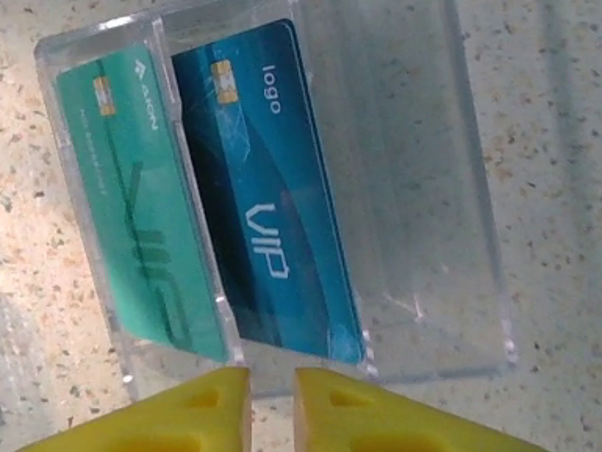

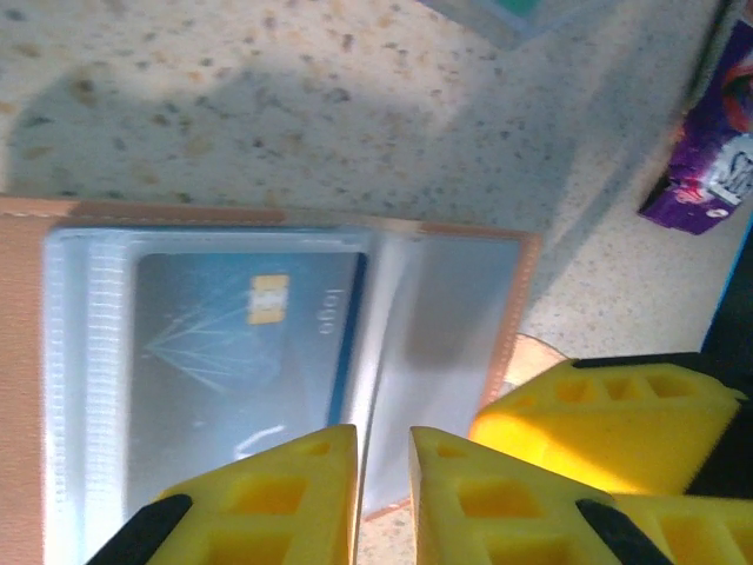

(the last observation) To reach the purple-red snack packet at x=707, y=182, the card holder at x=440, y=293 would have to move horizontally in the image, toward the right.
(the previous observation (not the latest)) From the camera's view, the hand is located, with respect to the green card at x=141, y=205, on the right.
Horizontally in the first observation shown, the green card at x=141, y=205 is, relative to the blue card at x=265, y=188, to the left.
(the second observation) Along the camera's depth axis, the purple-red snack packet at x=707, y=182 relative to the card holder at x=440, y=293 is farther.
